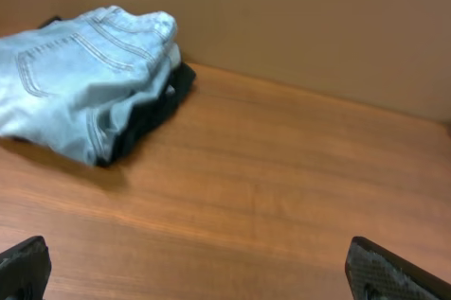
Q: Tell me if the denim seen at (49, 84) is further right than the fingers. (yes/no)
A: No.
Q: Question for the scene: gripper goes 0.2 metres ahead in its facing direction — is the black garment seen at (150, 114) still beyond it? (yes/no)
A: Yes.
Q: Which way is the black garment seen at (150, 114), left or right of the gripper jaws?
A: Left.
Q: Robot self-check: advance 0.74 metres in gripper direction; still short of the denim seen at (49, 84)? (yes/no)
A: No.
